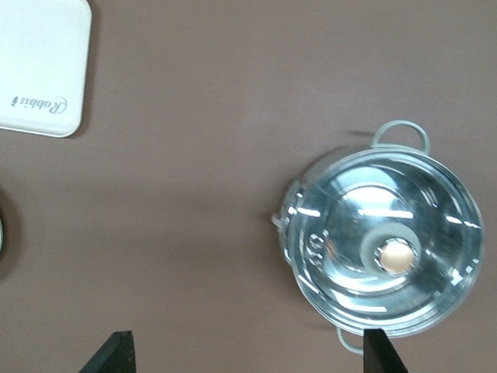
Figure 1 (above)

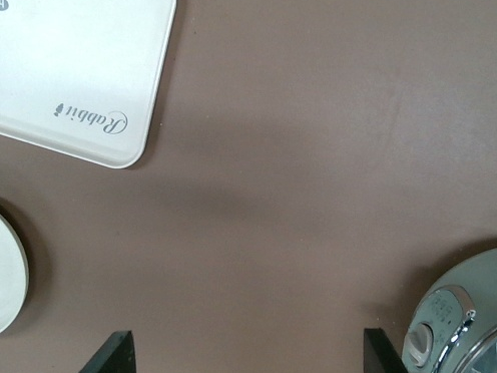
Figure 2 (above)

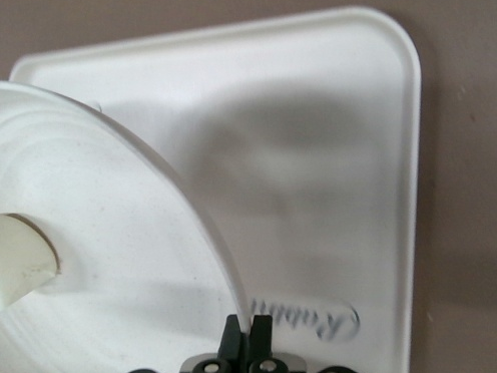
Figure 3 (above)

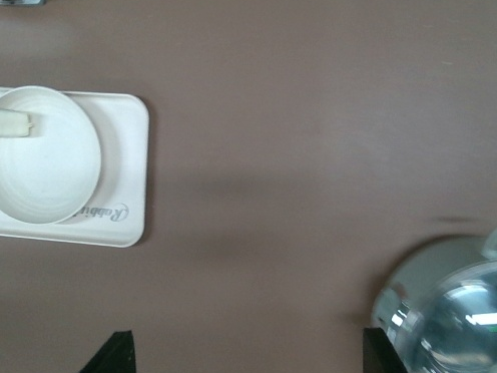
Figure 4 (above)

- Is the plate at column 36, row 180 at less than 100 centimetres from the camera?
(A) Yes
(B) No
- A
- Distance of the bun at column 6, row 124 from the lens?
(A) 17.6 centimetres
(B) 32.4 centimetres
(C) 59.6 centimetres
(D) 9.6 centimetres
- C
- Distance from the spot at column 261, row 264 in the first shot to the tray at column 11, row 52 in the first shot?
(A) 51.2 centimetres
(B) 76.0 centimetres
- A
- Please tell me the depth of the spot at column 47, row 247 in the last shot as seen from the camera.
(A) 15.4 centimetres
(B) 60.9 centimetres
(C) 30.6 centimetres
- B
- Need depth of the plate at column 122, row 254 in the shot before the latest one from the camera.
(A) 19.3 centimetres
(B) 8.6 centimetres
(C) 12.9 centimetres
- A
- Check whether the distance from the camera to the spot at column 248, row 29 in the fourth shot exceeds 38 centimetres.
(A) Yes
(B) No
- A
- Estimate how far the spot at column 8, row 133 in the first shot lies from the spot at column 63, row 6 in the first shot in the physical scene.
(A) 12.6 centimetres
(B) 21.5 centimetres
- B
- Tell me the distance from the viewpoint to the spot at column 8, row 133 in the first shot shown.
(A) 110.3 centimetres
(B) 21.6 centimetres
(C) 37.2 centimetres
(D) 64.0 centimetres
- D
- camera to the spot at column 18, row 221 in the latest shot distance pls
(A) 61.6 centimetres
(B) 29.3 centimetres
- A
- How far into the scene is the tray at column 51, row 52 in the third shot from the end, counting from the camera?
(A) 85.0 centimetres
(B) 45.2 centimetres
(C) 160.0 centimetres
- B
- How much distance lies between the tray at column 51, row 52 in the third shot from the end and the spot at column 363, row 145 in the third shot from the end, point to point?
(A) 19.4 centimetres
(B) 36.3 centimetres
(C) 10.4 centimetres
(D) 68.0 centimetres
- B
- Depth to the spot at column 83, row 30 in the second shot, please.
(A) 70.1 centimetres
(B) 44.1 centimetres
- B
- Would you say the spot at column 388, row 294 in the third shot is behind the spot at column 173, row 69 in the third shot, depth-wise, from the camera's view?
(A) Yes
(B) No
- B
